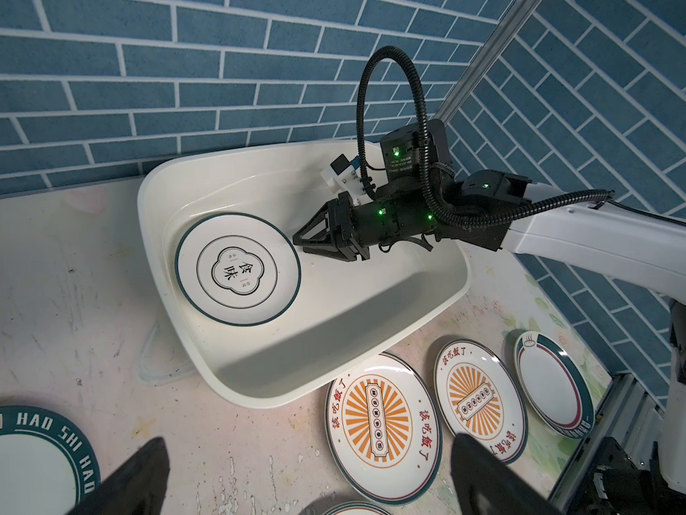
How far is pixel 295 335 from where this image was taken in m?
0.405

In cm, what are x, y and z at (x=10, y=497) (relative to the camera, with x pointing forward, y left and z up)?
(20.8, 30.0, -20.1)

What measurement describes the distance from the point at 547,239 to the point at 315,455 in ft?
1.121

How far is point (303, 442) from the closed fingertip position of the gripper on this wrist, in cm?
30.6

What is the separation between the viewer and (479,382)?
0.519m

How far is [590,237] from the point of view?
29.7 cm

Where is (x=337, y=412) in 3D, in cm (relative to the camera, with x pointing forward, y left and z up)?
(37.9, 0.9, -19.7)

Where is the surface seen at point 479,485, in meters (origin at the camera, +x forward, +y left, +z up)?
(0.077, -0.036, -0.057)

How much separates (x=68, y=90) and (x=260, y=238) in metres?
0.281

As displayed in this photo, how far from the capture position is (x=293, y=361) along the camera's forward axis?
38.5cm

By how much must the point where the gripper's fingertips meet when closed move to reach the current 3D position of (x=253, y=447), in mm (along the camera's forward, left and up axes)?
(229, 95, -153)

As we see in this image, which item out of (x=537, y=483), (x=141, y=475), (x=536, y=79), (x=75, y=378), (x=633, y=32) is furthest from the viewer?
(x=536, y=79)

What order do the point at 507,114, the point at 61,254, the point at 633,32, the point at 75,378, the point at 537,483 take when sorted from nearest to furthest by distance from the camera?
the point at 75,378 < the point at 61,254 < the point at 537,483 < the point at 633,32 < the point at 507,114

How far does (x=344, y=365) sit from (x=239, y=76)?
0.414 m

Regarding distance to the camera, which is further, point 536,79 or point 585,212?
point 536,79

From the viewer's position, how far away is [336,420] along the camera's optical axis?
1.219ft

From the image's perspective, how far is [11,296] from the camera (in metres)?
0.284

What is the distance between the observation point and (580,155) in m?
0.703

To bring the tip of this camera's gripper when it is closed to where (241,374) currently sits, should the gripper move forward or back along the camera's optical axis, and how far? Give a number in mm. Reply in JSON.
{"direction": "forward", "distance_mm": 259}

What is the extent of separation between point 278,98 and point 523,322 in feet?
2.112

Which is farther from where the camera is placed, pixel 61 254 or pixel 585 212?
pixel 61 254

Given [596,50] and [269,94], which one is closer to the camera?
[269,94]

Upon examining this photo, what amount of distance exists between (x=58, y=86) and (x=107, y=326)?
0.265 meters

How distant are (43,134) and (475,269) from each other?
2.523 feet

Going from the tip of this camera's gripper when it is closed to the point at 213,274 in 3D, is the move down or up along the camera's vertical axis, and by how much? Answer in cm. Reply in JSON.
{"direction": "up", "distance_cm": 3.5}

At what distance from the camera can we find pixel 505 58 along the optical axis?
76.0cm

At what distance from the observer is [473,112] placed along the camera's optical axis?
83.4 cm
